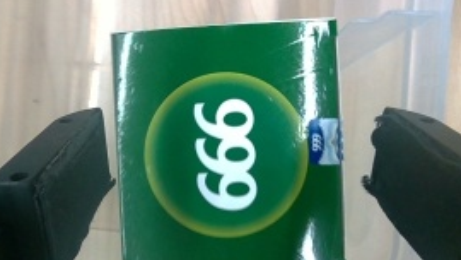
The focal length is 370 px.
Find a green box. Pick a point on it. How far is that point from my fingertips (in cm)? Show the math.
Where the fingertips would meet: at (233, 124), depth ≈ 10.8 cm
Green box: at (231, 135), depth ≈ 12.9 cm
Ahead = object depth - fingertip depth = 12.9 - 10.8 = 2.1 cm
Right of the fingertips ≈ 0.0 cm
Down from the fingertips ≈ 0.3 cm
Total distance = sqrt(ahead^2 + right^2 + down^2) = sqrt(2.1^2 + 0.0^2 + 0.3^2) = 2.1 cm
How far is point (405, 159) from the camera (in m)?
0.091
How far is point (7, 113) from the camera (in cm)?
21.3
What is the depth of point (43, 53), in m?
0.212
